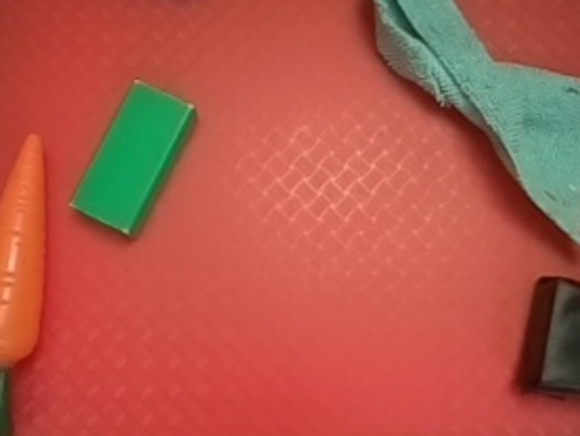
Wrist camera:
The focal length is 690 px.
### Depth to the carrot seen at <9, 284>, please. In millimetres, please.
290

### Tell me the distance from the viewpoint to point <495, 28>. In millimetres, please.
332

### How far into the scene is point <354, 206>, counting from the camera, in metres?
0.32

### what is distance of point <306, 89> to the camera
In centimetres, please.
33

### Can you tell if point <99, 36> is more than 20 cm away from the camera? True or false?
true

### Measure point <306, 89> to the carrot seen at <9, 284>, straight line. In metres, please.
0.16

